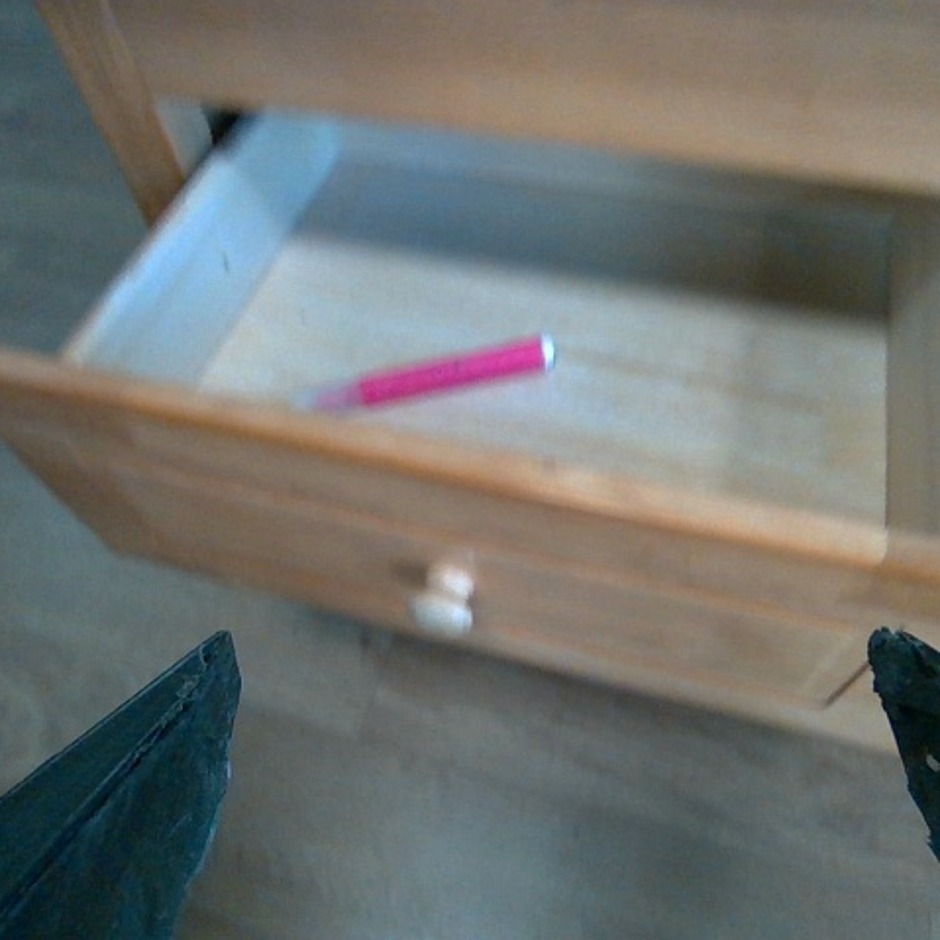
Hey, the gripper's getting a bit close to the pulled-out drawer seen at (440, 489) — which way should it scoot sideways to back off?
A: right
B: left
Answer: A
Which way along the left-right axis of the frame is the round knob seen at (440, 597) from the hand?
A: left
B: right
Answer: A
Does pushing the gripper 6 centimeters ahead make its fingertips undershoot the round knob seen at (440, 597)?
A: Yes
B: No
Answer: A
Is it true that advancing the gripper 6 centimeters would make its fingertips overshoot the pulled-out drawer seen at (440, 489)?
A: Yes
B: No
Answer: B
